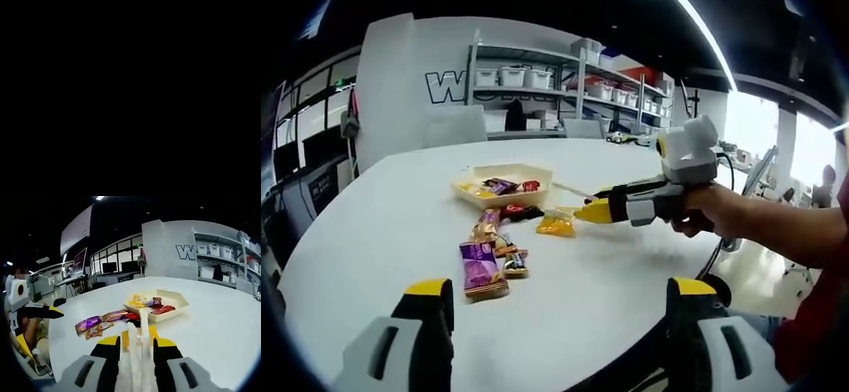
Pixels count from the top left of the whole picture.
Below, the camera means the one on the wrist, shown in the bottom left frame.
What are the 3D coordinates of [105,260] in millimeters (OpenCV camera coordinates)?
(-1787, -2301, 4504)

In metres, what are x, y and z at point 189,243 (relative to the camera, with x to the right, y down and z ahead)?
(1.600, -1.619, 1.780)

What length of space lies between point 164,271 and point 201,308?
246.0 centimetres

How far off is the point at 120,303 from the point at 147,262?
259.2cm

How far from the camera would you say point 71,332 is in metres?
0.173

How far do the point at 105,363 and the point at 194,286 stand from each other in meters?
0.706

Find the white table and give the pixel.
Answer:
(212, 330)

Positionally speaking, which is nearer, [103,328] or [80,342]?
[80,342]

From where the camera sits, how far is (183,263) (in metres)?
1.012

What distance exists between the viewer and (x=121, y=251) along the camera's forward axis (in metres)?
3.829

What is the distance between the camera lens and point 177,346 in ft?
0.432

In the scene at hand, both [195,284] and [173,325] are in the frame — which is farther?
[195,284]

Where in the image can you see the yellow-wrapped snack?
(138, 336)

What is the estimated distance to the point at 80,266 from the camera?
23.70 inches

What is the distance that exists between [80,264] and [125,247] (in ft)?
12.223

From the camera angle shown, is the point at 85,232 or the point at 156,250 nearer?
the point at 85,232

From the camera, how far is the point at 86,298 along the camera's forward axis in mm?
451

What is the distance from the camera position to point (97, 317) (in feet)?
0.749

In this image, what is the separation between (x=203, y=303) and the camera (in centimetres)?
28.4
